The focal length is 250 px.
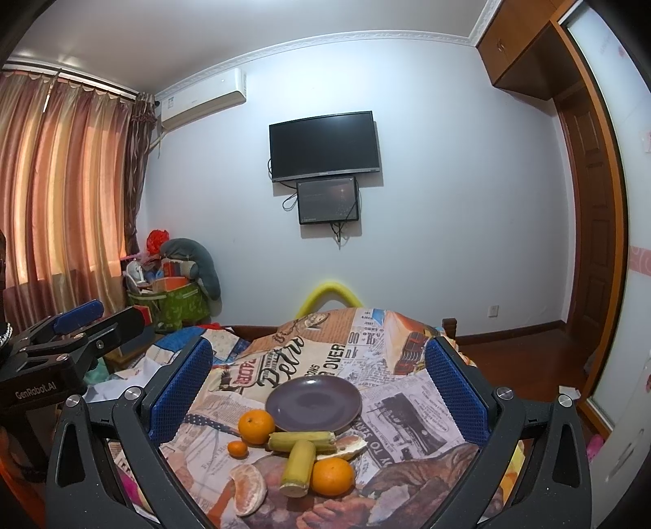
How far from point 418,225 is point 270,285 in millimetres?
1132

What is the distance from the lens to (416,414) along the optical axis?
41.0 cm

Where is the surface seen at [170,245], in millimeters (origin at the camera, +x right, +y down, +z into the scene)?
(-1171, -195, 1750)

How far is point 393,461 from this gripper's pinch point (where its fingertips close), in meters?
0.331

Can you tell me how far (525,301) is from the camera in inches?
59.37

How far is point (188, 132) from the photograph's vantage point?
1.754 m

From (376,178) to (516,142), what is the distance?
4.041ft

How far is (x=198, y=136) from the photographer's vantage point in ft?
5.723

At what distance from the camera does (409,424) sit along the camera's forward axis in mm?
382

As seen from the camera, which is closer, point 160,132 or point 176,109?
point 176,109

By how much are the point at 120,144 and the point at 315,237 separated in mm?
1941

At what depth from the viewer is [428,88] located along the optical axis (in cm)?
136.4

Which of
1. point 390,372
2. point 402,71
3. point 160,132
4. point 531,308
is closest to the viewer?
point 390,372

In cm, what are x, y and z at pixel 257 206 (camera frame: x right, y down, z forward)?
(-43.6, -45.8, 175.4)

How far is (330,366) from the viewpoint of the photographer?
66.3 cm

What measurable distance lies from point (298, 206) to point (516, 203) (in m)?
1.623

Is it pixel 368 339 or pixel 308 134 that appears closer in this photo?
pixel 368 339

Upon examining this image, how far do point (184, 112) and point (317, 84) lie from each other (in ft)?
3.730

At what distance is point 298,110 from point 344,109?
1.089ft

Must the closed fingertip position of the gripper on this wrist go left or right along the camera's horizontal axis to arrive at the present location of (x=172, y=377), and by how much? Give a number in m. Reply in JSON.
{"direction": "left", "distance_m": 0.056}

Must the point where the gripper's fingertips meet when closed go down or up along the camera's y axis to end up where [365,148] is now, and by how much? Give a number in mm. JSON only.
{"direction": "up", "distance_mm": 822}

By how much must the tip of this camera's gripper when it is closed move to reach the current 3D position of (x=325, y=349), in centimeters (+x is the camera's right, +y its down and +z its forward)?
(2.2, 20.4, 61.2)

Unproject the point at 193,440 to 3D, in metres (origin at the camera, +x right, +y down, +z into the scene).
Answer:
(-0.227, 0.310, 0.339)

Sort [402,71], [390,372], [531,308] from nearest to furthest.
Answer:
[390,372] → [402,71] → [531,308]

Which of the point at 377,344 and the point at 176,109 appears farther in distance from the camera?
the point at 176,109

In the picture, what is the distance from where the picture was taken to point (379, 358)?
2.128 ft

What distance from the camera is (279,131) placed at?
1.552 m
